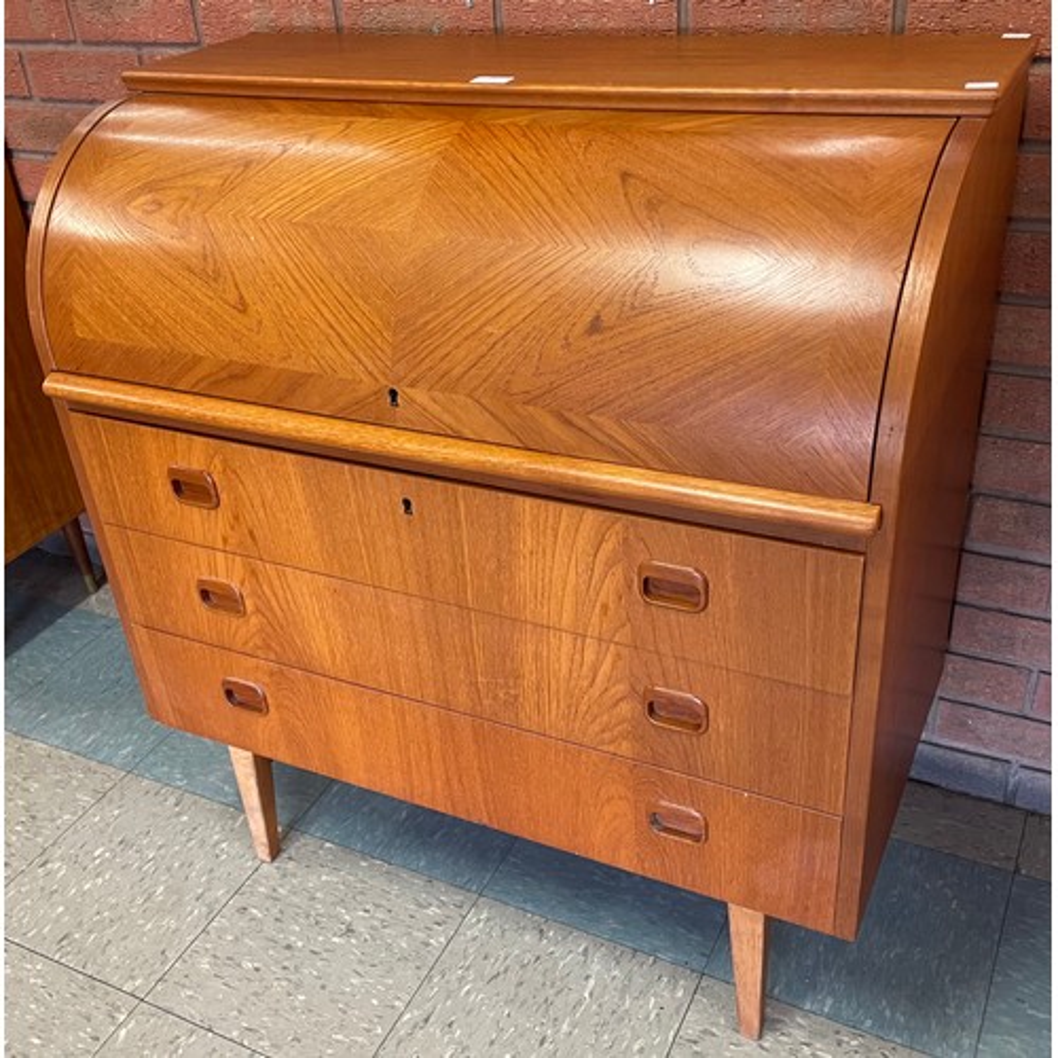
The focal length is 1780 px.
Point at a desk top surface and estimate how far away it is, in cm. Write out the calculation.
Location: (608, 73)
Edge pixels: (132, 73), (1014, 73)
Size in the image = 1014 - 132 = 882 px
True size ~ 88.7 cm
Distance from the camera = focal length * true size / size in the image = 1780 * 88.7 / 882 = 179.0 cm
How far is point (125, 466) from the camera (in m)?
1.97
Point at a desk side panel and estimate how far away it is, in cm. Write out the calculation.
Location: (921, 483)
Edge pixels: (851, 934), (1010, 96)
Size in the image = sqrt((1010 - 851)**2 + (934 - 96)**2) = 853 px
True size ~ 80.9 cm
Distance from the camera = focal length * true size / size in the image = 1780 * 80.9 / 853 = 168.8 cm
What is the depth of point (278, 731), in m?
2.11
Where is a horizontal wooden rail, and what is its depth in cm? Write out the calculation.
Location: (483, 462)
Edge pixels: (45, 386), (877, 525)
Size in the image = sqrt((877 - 45)**2 + (525 - 386)**2) = 844 px
True size ~ 79.8 cm
Distance from the camera = focal length * true size / size in the image = 1780 * 79.8 / 844 = 168.3 cm
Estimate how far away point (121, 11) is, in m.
2.35
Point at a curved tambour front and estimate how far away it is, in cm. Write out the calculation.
Location: (502, 274)
Edge pixels: (45, 242), (896, 299)
Size in the image = sqrt((896 - 45)**2 + (299 - 242)**2) = 853 px
True size ~ 80.7 cm
Distance from the camera = focal length * true size / size in the image = 1780 * 80.7 / 853 = 168.4 cm
